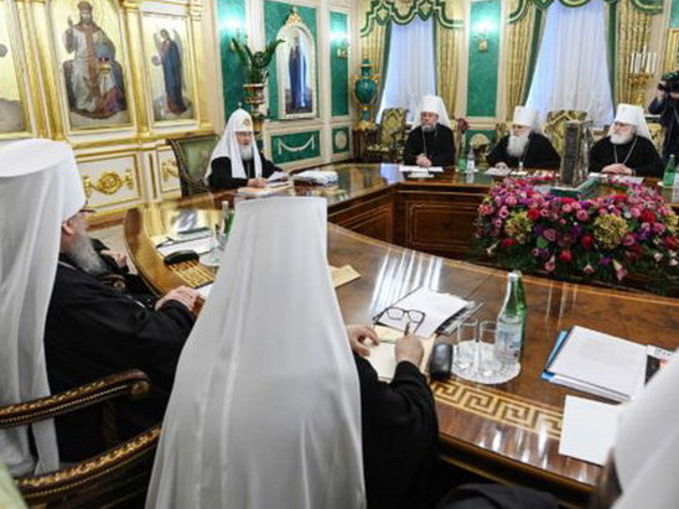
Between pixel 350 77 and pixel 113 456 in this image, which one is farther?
pixel 350 77

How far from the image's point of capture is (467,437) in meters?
1.27

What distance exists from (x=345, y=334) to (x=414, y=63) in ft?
29.7

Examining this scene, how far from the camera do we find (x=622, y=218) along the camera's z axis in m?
2.55

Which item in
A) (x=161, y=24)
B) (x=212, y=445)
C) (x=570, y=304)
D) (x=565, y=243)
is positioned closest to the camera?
(x=212, y=445)

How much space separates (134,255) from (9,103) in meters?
4.23

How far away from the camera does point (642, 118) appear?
4706mm

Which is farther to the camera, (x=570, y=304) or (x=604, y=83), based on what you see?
(x=604, y=83)

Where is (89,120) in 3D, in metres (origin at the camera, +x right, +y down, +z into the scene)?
(-3.01, -1.61, 6.38)

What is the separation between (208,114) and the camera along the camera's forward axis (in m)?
7.73

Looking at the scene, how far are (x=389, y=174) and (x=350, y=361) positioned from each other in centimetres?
385

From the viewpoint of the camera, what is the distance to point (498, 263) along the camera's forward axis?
9.46ft

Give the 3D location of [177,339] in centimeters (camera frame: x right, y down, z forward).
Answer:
(-54, 29, 176)

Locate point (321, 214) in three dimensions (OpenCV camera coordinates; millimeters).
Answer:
(-40, -88, 1166)

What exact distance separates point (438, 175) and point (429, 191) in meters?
0.36

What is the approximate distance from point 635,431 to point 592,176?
13.7 feet

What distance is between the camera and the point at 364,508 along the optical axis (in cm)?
125

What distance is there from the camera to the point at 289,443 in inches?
43.4

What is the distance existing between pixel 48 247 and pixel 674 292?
3828 millimetres

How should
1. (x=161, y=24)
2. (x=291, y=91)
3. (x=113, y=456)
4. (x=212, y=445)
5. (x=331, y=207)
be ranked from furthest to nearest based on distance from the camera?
(x=291, y=91) > (x=161, y=24) > (x=331, y=207) > (x=113, y=456) > (x=212, y=445)

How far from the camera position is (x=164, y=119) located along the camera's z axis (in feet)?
23.4

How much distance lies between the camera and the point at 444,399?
4.65 ft

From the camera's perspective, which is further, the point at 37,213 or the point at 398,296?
the point at 398,296
